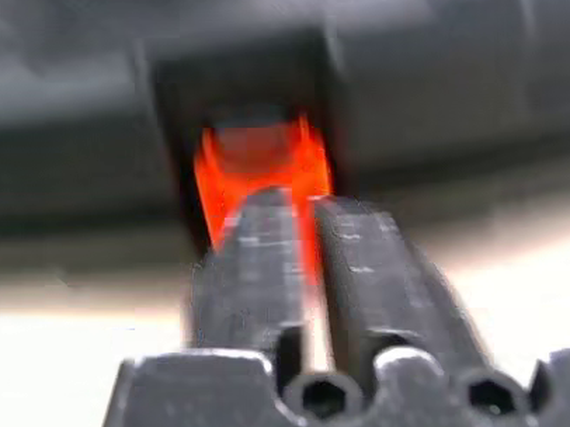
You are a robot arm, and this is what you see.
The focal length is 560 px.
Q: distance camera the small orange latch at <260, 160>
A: 11.5 cm.
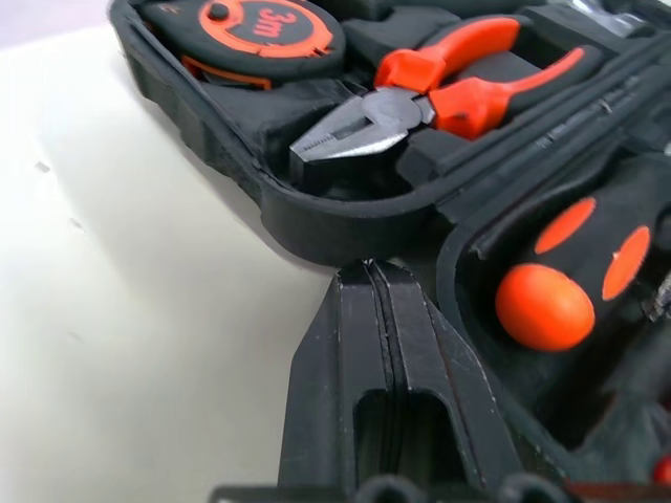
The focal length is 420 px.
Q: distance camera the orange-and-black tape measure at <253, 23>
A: 13.2 cm.
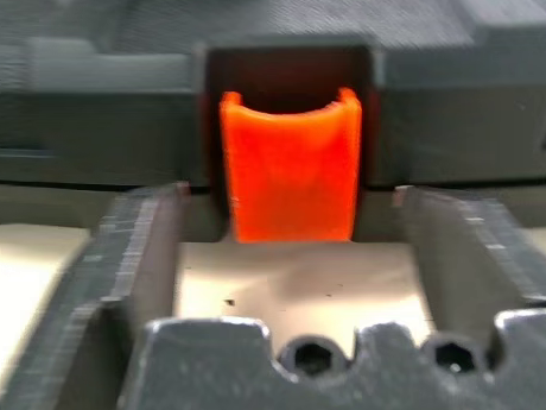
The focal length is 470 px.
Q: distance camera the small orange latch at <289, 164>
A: 9.8 cm.
